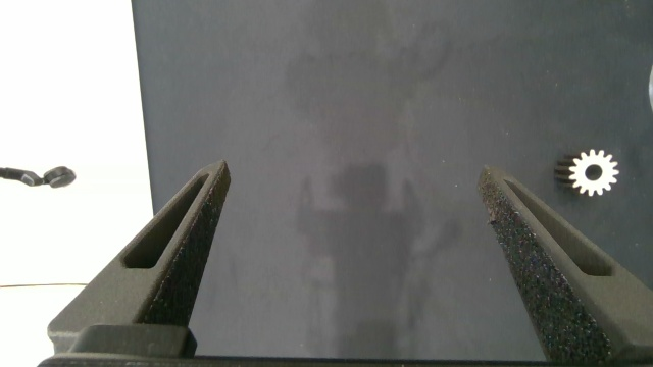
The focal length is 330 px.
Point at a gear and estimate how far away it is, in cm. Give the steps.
Position in the image: (586, 171)
Opposite edges: (582, 152), (592, 194)
Span in pixels = sqrt((592 - 582)^2 + (194 - 152)^2) = 43 px
Physical span ≈ 4.1 cm
Distance = focal length * physical span / span in pixels = 330 * 4.1 / 43 = 31.5 cm
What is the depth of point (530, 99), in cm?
32.5
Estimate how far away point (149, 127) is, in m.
0.37
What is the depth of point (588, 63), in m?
0.32
